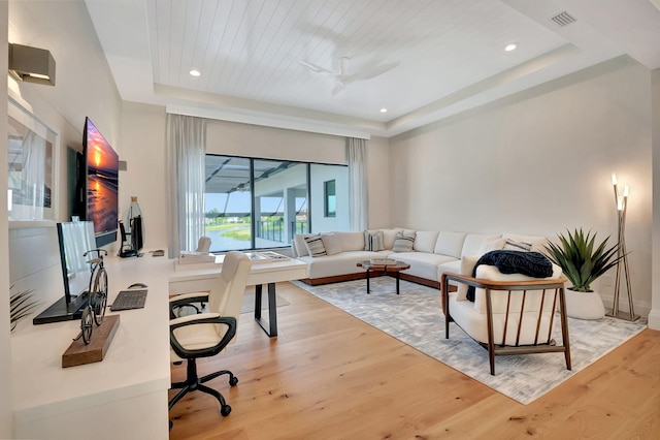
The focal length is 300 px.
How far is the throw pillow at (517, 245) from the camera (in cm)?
404.3
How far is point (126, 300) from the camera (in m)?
1.657
